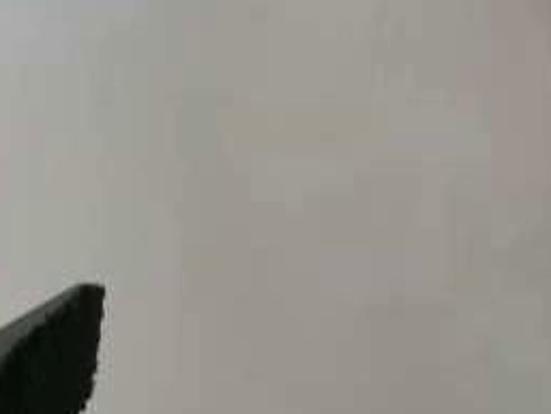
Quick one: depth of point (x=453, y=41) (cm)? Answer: That's 34.2 centimeters.
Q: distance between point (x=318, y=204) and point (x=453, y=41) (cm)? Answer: Roughly 9.1 centimeters in a straight line.
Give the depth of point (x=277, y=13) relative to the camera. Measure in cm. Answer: It's roughly 34.6 centimeters from the lens.
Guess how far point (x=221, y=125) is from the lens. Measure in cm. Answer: 36.2 centimeters.
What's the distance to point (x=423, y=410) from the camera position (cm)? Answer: I'd say 39.9 centimeters.
